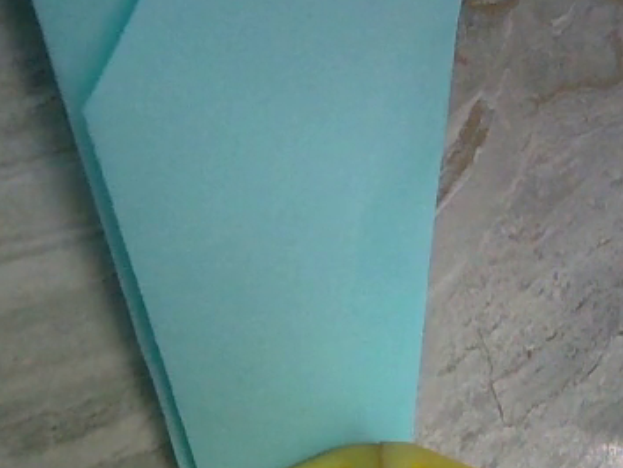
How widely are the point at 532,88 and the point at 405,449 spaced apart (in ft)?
0.199

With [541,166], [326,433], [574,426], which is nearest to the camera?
[326,433]

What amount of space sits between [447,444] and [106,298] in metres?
0.064

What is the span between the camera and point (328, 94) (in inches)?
3.08

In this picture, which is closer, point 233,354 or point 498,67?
point 233,354

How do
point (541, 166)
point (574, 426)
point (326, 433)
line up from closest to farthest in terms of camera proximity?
point (326, 433) < point (541, 166) < point (574, 426)

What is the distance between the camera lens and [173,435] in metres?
0.074

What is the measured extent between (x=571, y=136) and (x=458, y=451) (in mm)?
58

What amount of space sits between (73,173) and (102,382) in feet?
0.068

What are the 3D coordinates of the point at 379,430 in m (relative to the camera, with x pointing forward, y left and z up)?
(0.094, -0.009, -0.027)

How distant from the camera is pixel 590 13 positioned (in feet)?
0.387

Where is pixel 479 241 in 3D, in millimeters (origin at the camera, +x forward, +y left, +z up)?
(106, -26, -1)

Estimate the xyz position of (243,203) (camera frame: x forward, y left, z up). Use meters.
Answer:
(0.073, 0.007, 0.003)

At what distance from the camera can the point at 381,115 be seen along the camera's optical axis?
0.277ft

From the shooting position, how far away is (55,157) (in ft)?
0.206

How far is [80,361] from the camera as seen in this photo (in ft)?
0.221

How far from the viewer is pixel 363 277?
8.7 centimetres

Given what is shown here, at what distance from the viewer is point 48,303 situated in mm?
64

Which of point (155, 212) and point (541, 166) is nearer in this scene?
point (155, 212)

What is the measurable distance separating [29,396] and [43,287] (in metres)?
0.010

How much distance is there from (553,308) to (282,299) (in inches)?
2.62

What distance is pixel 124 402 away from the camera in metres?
0.071

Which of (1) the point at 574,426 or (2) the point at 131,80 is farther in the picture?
(1) the point at 574,426
